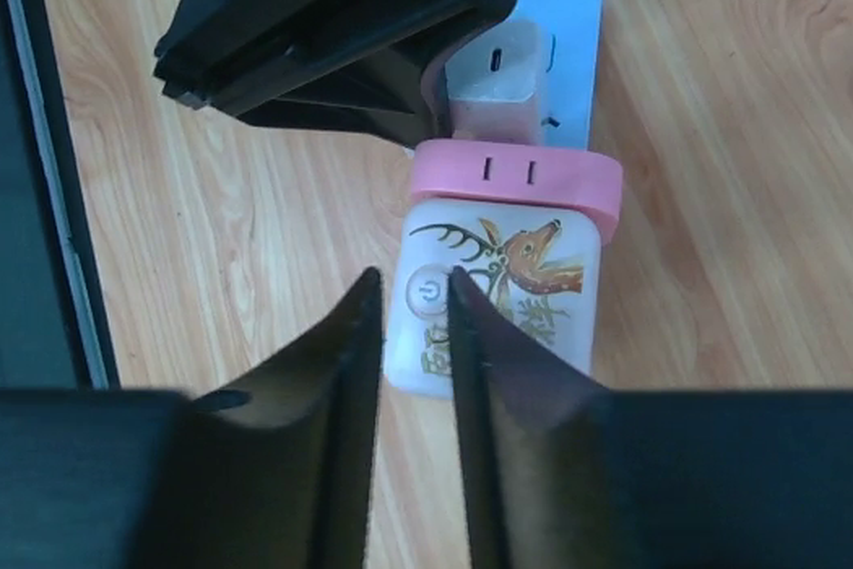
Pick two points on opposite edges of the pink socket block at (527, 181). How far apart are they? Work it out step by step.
Real span ≈ 6.2 cm
Opposite edges: (414, 156), (620, 202)
Apparent span = sqrt((620 - 414)^2 + (202 - 156)^2) = 211 px
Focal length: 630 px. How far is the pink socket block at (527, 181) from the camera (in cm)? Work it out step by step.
Distance = focal length * real span / apparent span = 630 * 6.2 / 211 = 18.5 cm
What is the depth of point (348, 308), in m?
0.115
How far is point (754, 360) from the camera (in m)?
0.244
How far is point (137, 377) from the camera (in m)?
0.304
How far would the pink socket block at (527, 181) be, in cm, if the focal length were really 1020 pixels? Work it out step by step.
Distance = focal length * real span / apparent span = 1020 * 6.2 / 211 = 30.0 cm
